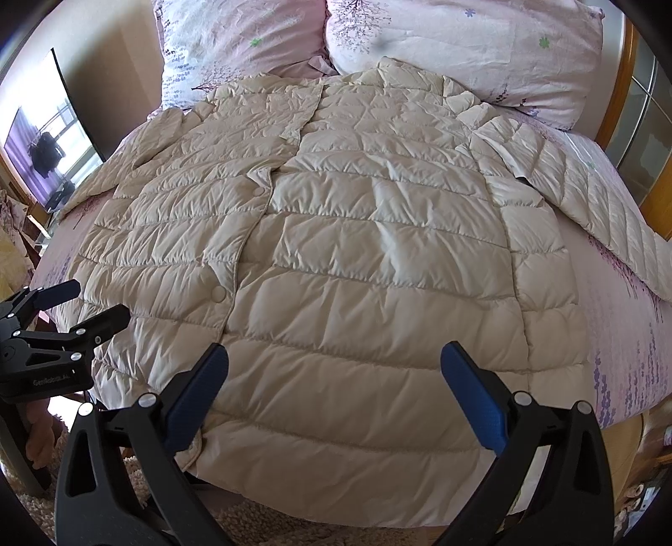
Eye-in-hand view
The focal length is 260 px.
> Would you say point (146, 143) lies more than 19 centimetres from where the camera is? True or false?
True.
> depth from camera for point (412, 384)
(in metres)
0.121
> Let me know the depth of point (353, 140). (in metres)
0.232
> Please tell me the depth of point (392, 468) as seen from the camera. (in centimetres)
9.8
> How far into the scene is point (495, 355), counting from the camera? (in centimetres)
12.9
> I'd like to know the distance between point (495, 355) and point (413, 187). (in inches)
5.4
